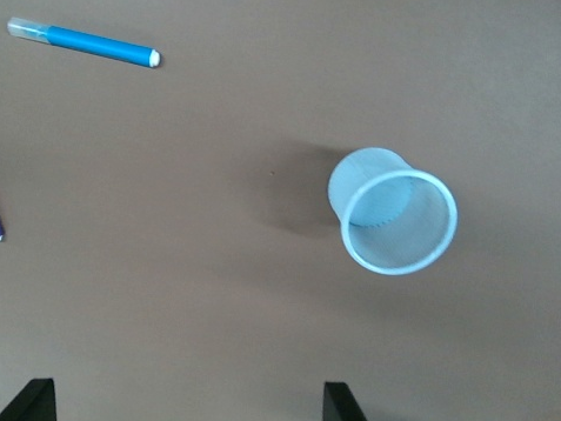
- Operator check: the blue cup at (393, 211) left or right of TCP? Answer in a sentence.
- Relative to the end effector, the blue cup at (393, 211) falls on the right.
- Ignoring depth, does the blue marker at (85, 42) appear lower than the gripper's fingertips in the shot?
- No.
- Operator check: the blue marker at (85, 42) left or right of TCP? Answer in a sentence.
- Relative to the end effector, the blue marker at (85, 42) falls on the left.
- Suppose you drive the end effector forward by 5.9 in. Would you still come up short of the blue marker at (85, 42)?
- Yes
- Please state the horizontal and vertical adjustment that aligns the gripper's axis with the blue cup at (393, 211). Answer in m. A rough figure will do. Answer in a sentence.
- The alignment correction needed for the blue cup at (393, 211) in the end effector's frame is 0.18 m to the right and 0.04 m up.
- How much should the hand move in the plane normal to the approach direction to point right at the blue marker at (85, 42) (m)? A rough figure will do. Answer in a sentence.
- Aligning the claw with the blue marker at (85, 42) in gripper coordinates takes 0.11 m to the left and 0.19 m up.
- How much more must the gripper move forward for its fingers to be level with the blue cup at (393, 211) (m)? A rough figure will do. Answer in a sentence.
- The gripper's remaining advance to be level with the blue cup at (393, 211) is 0.30 m.
